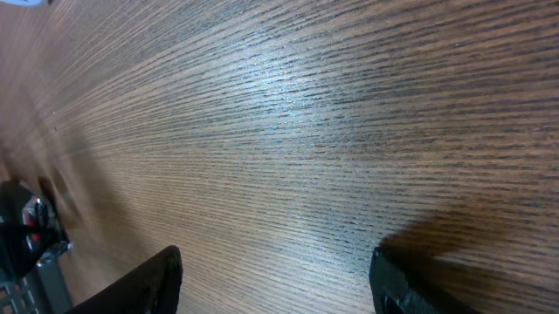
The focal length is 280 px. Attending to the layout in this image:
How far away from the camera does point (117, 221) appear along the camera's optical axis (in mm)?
249

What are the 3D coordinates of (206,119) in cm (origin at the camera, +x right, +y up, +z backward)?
(-3.4, 1.8, -13.7)

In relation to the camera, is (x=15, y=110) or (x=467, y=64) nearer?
(x=467, y=64)

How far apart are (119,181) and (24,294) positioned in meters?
0.451

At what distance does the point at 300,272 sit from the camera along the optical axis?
12.3cm

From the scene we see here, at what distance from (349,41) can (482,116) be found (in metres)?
0.041

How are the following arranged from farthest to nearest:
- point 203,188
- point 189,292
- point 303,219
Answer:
point 189,292 > point 203,188 > point 303,219

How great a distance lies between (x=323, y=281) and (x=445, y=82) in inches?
3.39

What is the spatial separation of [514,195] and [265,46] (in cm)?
8.9

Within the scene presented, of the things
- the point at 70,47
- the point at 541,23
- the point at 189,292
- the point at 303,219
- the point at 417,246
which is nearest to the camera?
the point at 541,23

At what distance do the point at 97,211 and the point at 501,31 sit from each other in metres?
0.324

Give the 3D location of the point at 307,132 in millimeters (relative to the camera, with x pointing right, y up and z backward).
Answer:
(11, 9, -103)

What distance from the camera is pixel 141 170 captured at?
7.67 inches

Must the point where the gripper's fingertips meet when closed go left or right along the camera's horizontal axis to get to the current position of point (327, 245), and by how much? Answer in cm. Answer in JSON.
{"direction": "right", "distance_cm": 2.0}

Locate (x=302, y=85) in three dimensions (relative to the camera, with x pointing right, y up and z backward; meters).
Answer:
(0.009, 0.025, -0.099)

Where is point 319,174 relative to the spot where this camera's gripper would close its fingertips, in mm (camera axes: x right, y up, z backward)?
(16, 28, -10)

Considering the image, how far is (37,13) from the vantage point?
0.245m

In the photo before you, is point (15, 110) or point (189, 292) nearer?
point (189, 292)

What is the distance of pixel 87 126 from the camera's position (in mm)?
237

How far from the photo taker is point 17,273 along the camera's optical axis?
30.8 centimetres

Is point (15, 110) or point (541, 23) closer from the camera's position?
point (541, 23)

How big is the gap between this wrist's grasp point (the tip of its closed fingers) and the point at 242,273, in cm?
6.4

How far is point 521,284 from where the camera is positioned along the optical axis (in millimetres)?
74

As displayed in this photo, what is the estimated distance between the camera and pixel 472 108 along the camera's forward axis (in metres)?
0.071

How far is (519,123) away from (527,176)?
13 millimetres

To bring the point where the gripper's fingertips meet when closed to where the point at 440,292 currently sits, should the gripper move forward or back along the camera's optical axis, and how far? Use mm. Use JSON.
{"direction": "back", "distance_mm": 32}

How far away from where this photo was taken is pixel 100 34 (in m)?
0.183
